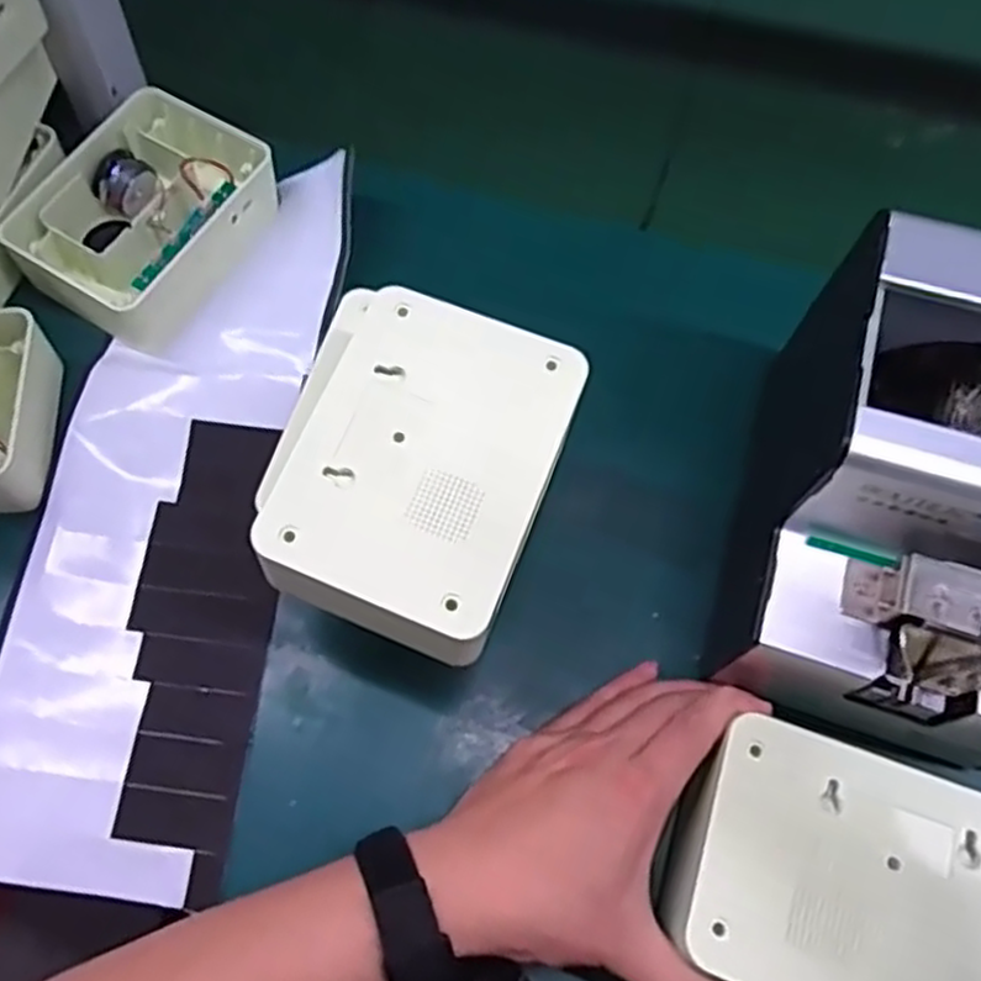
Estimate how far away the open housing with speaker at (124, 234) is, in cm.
52.7
